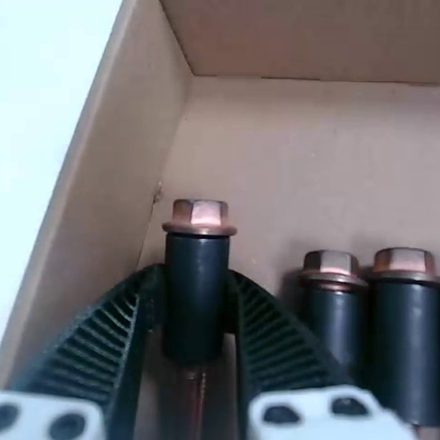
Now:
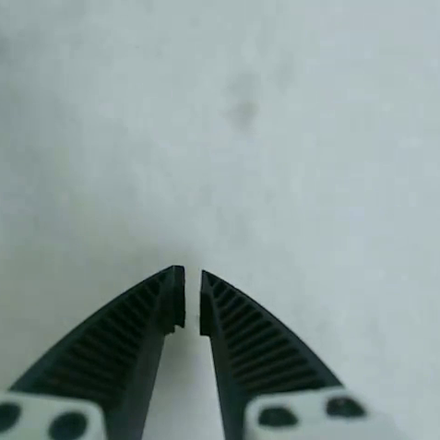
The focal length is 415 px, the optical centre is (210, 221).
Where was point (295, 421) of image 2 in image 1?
on the gripper
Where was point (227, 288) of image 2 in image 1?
on the gripper
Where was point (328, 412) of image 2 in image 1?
on the gripper
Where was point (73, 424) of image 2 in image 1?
on the gripper
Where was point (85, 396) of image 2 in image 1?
on the gripper
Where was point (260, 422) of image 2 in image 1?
on the gripper
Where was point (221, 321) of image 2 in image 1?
on the gripper
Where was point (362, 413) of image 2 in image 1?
on the gripper
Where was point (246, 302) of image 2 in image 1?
on the gripper
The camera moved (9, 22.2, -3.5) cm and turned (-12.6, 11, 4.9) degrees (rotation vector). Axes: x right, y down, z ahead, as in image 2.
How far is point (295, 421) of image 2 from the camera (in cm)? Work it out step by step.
In image 1: it moves with the camera, so can't triangulate
Depth ≈ 7.3 cm
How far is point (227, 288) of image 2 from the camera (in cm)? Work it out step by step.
In image 1: it moves with the camera, so can't triangulate
Depth ≈ 12.0 cm
